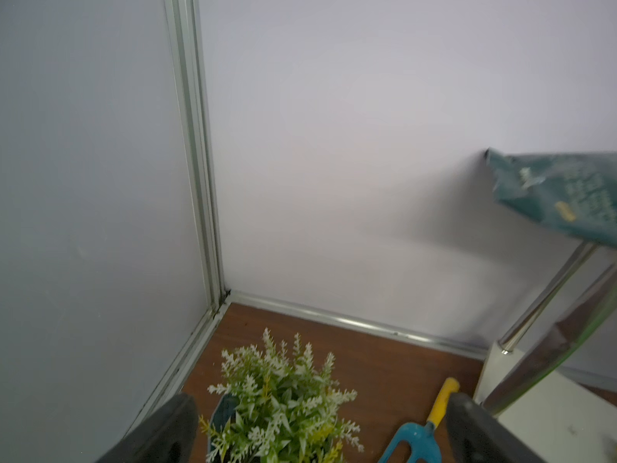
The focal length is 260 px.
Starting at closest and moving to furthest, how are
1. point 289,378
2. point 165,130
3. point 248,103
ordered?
point 289,378 → point 165,130 → point 248,103

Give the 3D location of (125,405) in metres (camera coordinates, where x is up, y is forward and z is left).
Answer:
(-0.241, 0.380, 0.271)

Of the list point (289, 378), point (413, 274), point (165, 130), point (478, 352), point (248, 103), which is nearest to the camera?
point (289, 378)

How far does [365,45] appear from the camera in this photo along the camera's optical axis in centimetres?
33.8

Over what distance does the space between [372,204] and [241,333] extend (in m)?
0.34

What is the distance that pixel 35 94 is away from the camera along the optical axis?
227 millimetres

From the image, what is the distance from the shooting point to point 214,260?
0.55 metres

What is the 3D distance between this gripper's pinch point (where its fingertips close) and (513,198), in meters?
0.25

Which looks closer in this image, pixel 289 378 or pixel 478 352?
pixel 289 378

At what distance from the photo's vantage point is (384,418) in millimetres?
409

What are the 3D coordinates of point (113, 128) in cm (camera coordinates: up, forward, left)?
(10.6, 30.2, 21.6)

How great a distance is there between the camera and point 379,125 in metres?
0.38

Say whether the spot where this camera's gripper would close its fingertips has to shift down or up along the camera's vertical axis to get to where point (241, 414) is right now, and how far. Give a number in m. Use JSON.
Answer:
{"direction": "down", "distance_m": 0.109}

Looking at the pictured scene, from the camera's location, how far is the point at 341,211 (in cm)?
45.4

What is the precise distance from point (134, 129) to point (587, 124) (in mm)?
561

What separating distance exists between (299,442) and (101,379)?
28.0 centimetres

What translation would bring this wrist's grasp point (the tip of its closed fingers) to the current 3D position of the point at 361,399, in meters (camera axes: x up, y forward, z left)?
(-0.216, 0.338, -0.088)

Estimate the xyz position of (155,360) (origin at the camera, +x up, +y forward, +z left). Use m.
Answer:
(-0.205, 0.437, 0.257)

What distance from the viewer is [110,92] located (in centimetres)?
29.0

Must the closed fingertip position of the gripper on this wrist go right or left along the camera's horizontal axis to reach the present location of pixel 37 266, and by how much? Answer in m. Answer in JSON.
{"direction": "left", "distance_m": 0.253}

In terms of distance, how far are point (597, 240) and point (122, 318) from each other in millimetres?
518

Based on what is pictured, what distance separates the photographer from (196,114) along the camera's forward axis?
1.353 ft

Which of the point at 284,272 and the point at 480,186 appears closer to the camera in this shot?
the point at 480,186

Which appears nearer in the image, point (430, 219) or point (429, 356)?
point (430, 219)

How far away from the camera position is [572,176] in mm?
253

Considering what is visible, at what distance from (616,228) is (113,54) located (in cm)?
49.1

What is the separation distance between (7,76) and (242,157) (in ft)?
0.87
